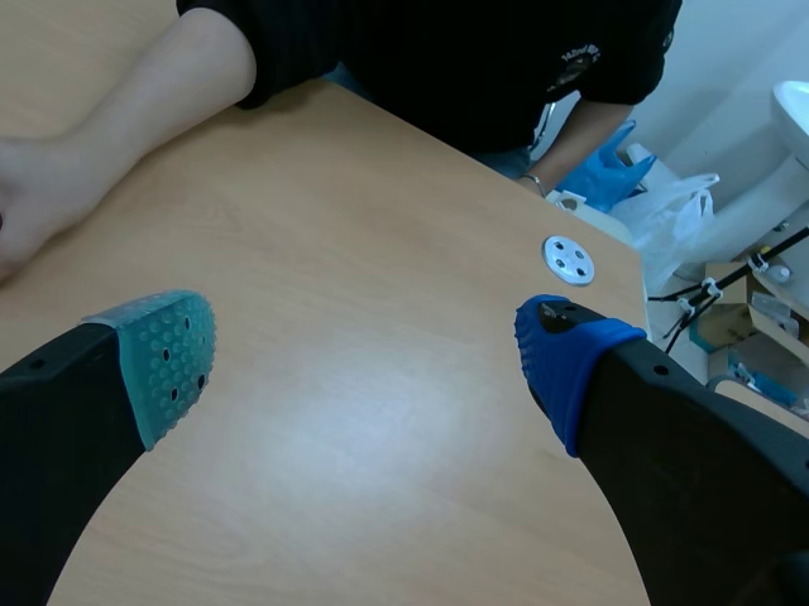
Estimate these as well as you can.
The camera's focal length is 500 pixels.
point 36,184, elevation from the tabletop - 4.9 centimetres.
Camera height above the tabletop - 35.9 centimetres.
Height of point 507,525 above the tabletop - 0.0 centimetres.
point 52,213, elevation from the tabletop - 3.6 centimetres.
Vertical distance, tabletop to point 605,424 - 28.9 centimetres.
